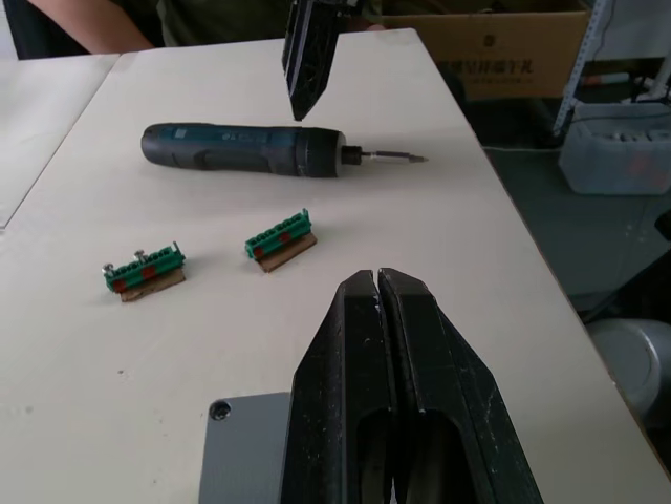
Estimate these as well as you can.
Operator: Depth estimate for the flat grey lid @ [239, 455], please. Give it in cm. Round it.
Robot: 13 centimetres.
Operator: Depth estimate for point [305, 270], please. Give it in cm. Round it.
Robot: 27 centimetres.
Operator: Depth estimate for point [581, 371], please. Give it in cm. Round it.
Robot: 21 centimetres.
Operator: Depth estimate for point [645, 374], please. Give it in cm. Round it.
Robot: 34 centimetres.
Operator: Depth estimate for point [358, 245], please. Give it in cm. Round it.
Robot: 28 centimetres.
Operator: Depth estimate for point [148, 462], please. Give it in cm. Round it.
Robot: 20 centimetres.
